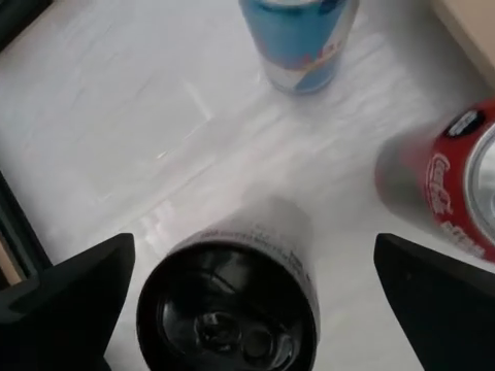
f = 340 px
### If this shot were displayed mirrored, like a selfie preview, is the blue can located at (298, 27) on the left or right of the red cola can located at (461, 169)?
A. left
B. right
B

### To separate the blue can located at (298, 27) from the red cola can located at (461, 169) by inserting the gripper between them, on which side of the red cola can located at (461, 169) does it enter in the image, right or left?
A. left
B. right
A

